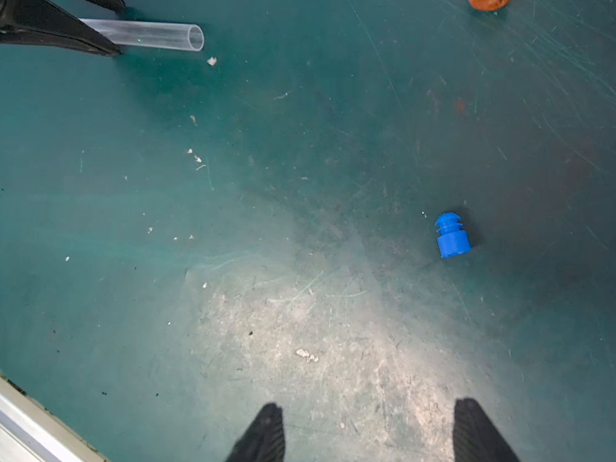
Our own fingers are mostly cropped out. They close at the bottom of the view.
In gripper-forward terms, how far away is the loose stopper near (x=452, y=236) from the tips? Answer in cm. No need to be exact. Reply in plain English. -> Along the tool axis, the loose stopper near (x=452, y=236) sits beyond the tool tip by 11cm.
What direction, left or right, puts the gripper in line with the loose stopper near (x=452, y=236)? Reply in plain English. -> In this image, the loose stopper near (x=452, y=236) sits on the gripper's right.
